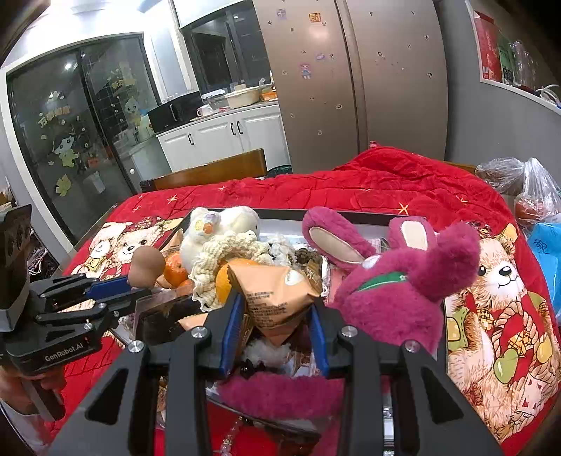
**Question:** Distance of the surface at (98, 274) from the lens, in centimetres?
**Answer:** The surface at (98, 274) sits about 30.6 centimetres away.

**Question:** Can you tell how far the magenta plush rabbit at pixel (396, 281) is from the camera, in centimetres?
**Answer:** About 11.0 centimetres.

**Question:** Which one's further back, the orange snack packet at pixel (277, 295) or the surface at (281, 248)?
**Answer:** The surface at (281, 248) lies farther out.

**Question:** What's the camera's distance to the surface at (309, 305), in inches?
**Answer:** 3.7 inches from the camera.

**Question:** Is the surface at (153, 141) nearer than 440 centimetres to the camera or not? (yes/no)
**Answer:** Yes.

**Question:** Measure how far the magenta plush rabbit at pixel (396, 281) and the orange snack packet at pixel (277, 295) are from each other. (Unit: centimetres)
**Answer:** Just about 7.2 centimetres.

